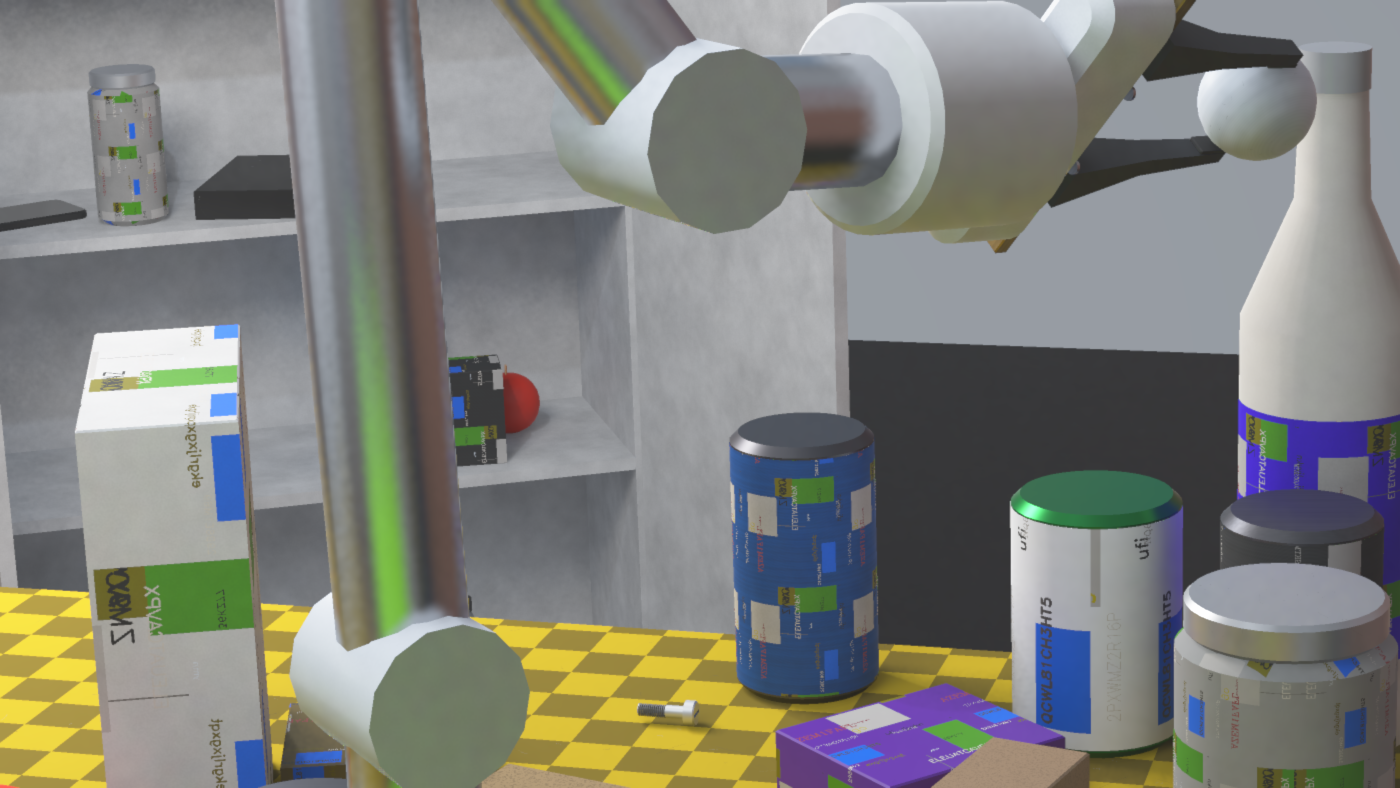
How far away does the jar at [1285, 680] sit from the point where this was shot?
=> 3.8 ft
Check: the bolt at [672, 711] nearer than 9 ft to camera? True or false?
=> True
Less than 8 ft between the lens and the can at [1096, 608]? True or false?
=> True
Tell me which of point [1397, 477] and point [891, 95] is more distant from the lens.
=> Point [1397, 477]
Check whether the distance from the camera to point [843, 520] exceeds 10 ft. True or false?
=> False
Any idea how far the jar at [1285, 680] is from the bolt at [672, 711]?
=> 1.1 ft
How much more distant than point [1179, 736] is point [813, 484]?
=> 0.7 ft
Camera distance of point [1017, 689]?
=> 4.5 ft
